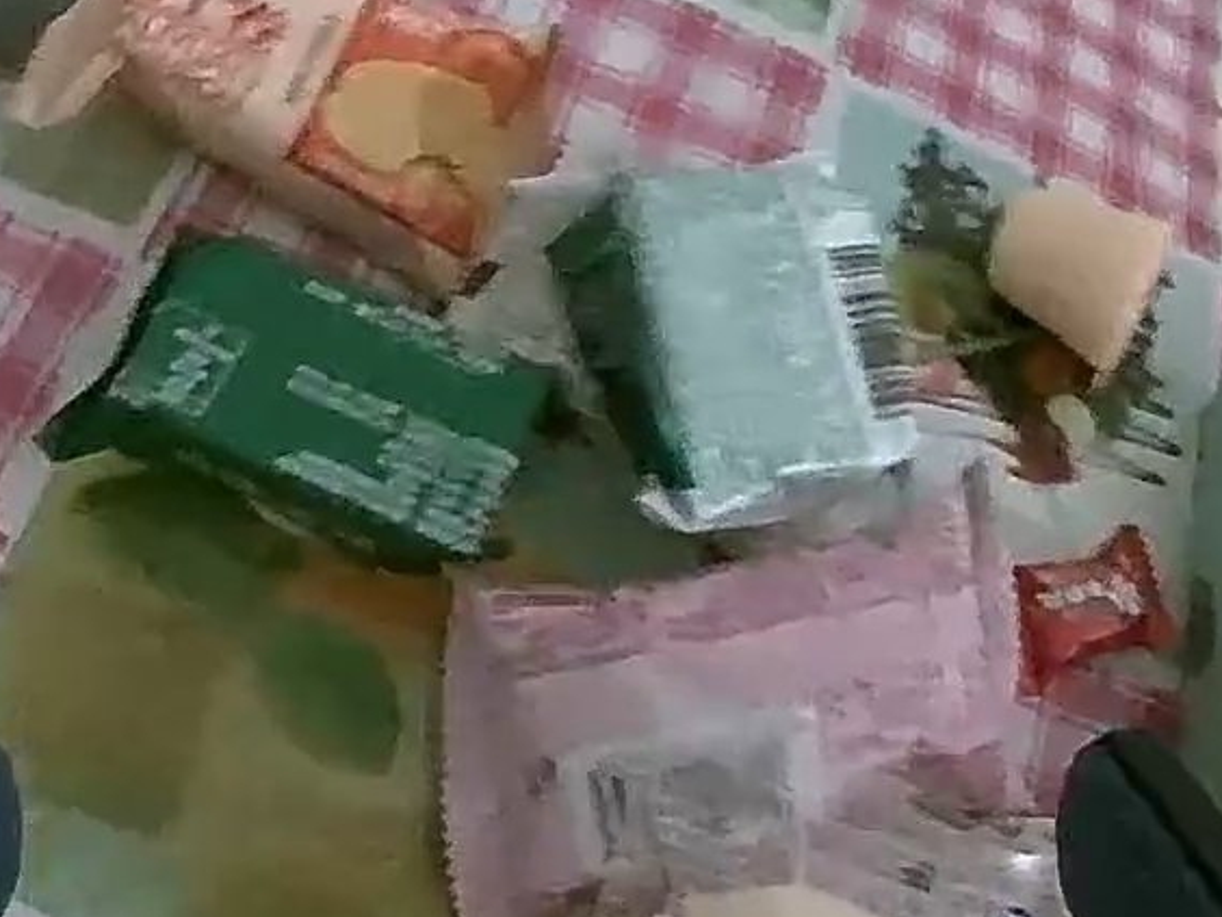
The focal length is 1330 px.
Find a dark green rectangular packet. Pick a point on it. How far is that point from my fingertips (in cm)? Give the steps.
Where the fingertips would meet: pixel (527, 717), depth ≈ 13.1 cm
Dark green rectangular packet: pixel (306, 425), depth ≈ 22.0 cm
Ahead = object depth - fingertip depth = 22.0 - 13.1 = 8.9 cm
Right of the fingertips ≈ -3.7 cm
Down from the fingertips ≈ -2.6 cm
Total distance = sqrt(ahead^2 + right^2 + down^2) = sqrt(8.9^2 + (-3.7)^2 + (-2.6)^2) = 10.0 cm
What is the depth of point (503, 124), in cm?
26.6
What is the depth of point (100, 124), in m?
0.267
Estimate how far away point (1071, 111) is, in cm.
33.9
